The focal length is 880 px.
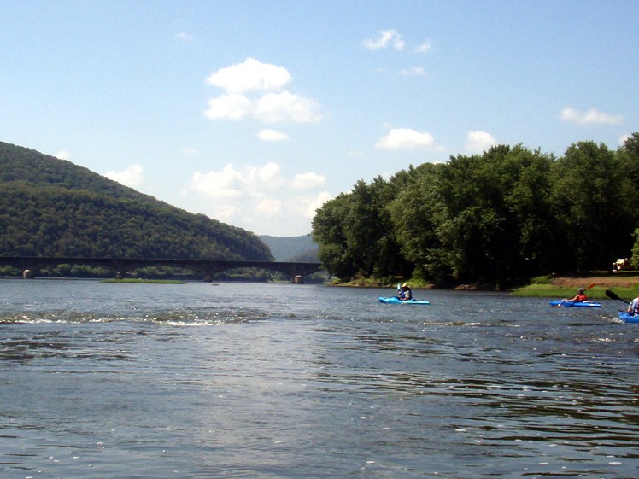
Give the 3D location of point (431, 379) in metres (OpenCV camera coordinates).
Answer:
(2.63, 3.30, 20.80)

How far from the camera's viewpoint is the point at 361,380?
2039cm

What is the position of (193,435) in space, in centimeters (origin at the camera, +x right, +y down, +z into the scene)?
(-188, 294, 1309)

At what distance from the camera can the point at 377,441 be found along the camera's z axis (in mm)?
13070

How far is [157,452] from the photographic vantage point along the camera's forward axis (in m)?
11.9

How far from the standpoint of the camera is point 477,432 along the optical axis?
548 inches

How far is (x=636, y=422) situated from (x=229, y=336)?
20.3 meters

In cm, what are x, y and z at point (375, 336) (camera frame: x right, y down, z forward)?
(218, 382, 3458)

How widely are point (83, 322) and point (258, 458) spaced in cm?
3038

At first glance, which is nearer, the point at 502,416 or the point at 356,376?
the point at 502,416

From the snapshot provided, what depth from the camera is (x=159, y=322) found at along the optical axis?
41598 millimetres

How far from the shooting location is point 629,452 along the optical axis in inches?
495

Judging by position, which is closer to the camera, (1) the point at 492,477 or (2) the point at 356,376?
(1) the point at 492,477

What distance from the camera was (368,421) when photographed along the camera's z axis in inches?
582

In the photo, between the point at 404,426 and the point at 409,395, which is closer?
the point at 404,426

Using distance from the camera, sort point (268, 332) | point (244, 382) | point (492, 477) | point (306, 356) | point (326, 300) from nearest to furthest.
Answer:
1. point (492, 477)
2. point (244, 382)
3. point (306, 356)
4. point (268, 332)
5. point (326, 300)

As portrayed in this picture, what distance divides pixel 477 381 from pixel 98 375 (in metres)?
8.81

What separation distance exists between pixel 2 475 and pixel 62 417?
4195mm

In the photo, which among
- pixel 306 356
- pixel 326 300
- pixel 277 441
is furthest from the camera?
pixel 326 300

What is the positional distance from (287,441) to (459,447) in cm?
247

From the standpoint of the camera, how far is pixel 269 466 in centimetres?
1122

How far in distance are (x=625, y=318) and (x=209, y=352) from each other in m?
23.3

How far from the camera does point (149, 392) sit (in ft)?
58.0
